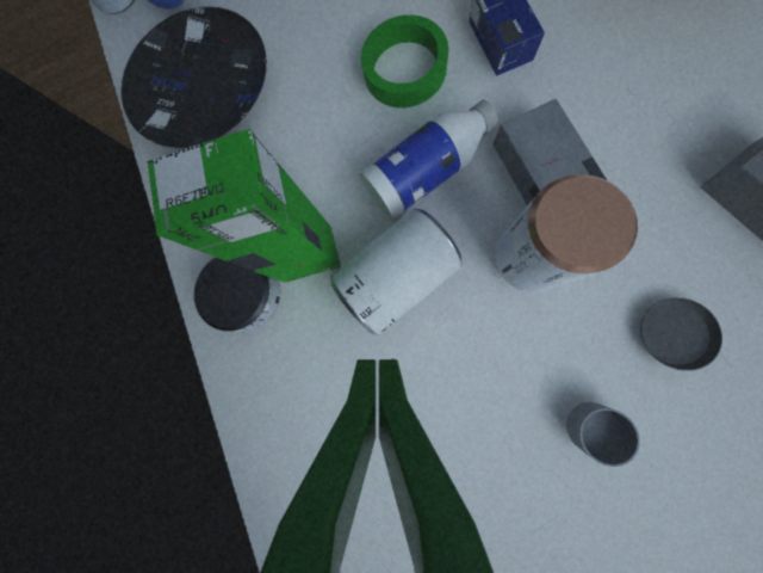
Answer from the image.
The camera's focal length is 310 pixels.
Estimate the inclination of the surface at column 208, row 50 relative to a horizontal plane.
Approx. 0°
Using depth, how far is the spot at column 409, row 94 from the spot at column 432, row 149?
Approx. 10.1 cm
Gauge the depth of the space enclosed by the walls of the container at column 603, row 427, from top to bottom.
Approx. 2.3 cm
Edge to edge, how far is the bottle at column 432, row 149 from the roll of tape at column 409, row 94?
Approx. 4.6 cm
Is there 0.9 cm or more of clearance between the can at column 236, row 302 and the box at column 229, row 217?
No
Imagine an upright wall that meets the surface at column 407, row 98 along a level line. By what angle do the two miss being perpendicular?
Approx. 89°
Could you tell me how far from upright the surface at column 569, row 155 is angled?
Approx. 90°
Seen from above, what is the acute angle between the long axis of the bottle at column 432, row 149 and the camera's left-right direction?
Approx. 36°
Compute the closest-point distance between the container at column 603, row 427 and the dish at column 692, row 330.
Approx. 6.2 cm
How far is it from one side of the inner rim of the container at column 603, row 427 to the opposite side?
Approx. 4.5 cm
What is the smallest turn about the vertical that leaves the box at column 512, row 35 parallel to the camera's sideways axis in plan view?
Approx. 70°
